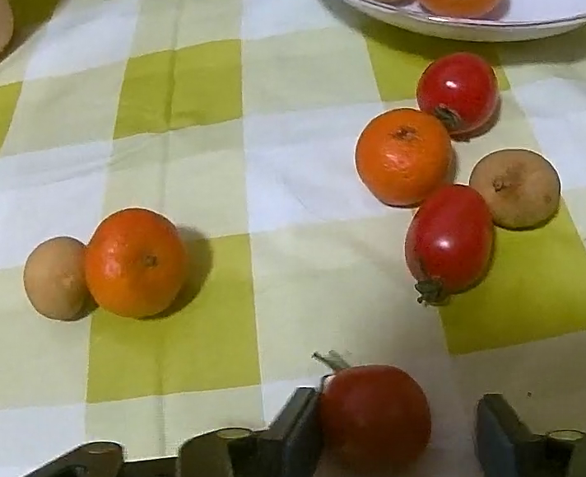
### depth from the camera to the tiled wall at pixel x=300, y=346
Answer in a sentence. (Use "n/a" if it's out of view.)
n/a

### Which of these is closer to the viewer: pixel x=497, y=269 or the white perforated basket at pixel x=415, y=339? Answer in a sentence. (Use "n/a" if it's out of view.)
n/a

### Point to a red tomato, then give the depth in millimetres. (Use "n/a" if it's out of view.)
x=375, y=413, 146 mm

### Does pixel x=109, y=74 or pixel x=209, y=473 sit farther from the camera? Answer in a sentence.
Pixel x=109, y=74 is deeper.

